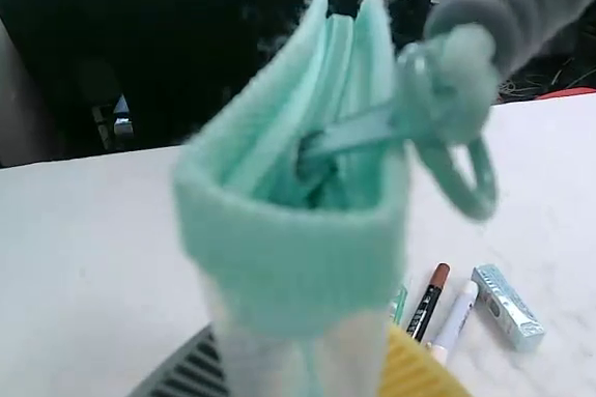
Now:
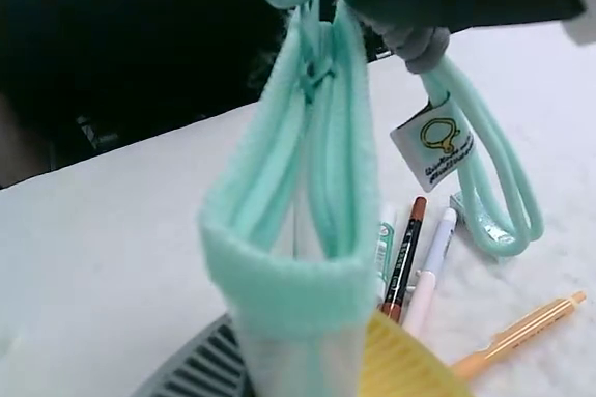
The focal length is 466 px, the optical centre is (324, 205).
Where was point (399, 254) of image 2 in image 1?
[412, 321]
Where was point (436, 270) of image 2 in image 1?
[449, 345]
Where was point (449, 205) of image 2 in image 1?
[471, 278]
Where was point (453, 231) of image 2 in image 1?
[472, 307]
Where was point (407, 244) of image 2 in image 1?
[423, 311]
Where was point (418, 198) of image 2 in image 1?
[440, 264]
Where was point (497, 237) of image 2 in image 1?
[520, 324]
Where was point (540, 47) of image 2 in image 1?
[574, 137]
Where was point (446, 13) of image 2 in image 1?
moved
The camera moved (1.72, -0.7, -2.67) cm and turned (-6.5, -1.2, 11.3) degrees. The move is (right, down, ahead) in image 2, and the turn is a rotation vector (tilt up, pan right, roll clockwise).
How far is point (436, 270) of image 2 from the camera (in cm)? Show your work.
Same point in image 1: (449, 345)
Lens distortion: small
Corrected for the turn = (449, 345) rotated by (6.5, 1.2, -11.3) degrees = (476, 263)
Shift in x = 476 - 436 = 40 px
Pixels from centre = 476 - 324 = 152 px
Depth = (focal length × move right - pixels from centre × move ahead) / shift = (466 × 1.72 - 152 × (-2.67)) / 40 = (801.52 - (-405.84)) / 40 = 1207.36 / 40 = 30.2 cm
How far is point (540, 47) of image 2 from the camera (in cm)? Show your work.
Same point in image 1: (574, 137)
Lens distortion: small
Corrected for the turn = (574, 137) rotated by (6.5, 1.2, -11.3) degrees = (570, 30)
Shift in x = 570 - 540 = 30 px
Pixels from centre = 570 - 324 = 246 px
Depth = (focal length × move right - pixels from centre × move ahead) / shift = (466 × 1.72 - 246 × (-2.67)) / 30 = (801.52 - (-656.82)) / 30 = 1458.34 / 30 = 48.6 cm
